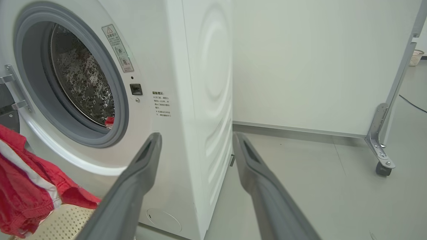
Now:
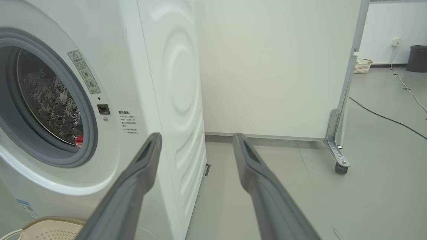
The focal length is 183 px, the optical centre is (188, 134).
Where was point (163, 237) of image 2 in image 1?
[187, 224]
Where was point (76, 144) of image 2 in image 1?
[106, 125]
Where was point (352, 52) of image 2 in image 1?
[411, 38]
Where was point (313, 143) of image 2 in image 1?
[352, 140]
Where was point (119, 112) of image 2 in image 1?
[152, 92]
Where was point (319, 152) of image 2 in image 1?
[358, 150]
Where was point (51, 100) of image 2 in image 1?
[82, 81]
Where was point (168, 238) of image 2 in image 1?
[193, 225]
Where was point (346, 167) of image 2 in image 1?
[390, 169]
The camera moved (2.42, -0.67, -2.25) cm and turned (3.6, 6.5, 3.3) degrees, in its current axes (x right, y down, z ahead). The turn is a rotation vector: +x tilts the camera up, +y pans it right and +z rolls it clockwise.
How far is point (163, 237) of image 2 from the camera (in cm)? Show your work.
Same point in image 1: (187, 224)
Lens distortion: small
Without the rotation = (187, 224) rotated by (-3.6, -6.5, -3.3) degrees = (172, 240)
Shift in x = 172 − 163 = 9 px, too small to triangulate
Depth by eye ≈ 47.8 cm
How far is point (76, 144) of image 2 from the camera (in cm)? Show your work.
Same point in image 1: (106, 125)
Lens distortion: small
Without the rotation = (106, 125) rotated by (-3.6, -6.5, -3.3) degrees = (80, 142)
Shift in x = 80 − 76 = 4 px, too small to triangulate
Depth by eye ≈ 50.3 cm
